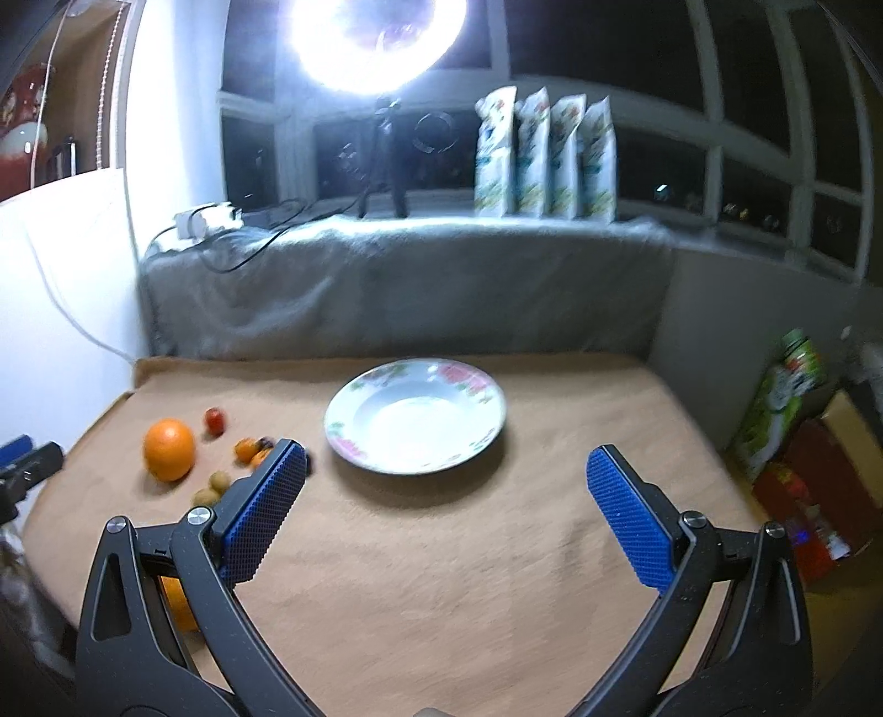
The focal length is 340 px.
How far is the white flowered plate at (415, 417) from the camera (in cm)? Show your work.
Physical size ≈ 18.0 cm
Edge pixels: (325, 416), (504, 416)
Size in pixels = 504 − 325 = 179 px
Depth = focal length × physical size ÷ size in pixels = 340 × 18.0 ÷ 179 = 34.2 cm
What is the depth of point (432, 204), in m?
1.061
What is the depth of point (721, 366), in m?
0.447
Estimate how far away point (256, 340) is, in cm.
42.2
